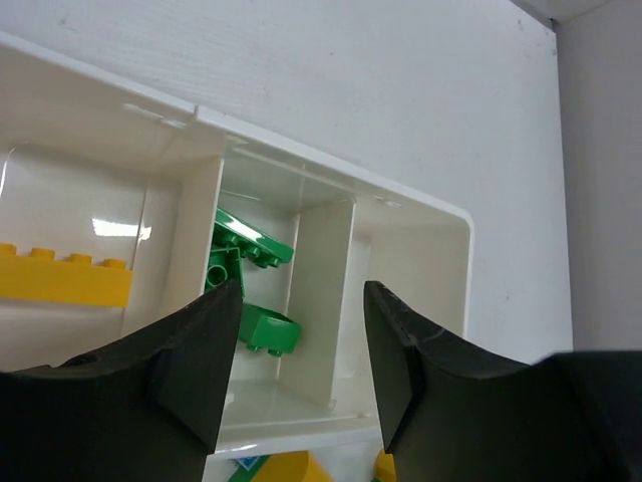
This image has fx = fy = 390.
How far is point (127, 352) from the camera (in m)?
0.08
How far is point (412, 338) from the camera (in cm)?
8.8
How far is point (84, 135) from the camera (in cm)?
18.5
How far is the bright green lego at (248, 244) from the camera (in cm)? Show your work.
True span: about 2.0 cm
Opposite edges: (242, 257), (256, 229)
Apparent span = sqrt((256 - 242)^2 + (257 - 229)^2) = 31 px
Depth = focal length * true span / apparent span = 390 * 2.0 / 31 = 25.2 cm
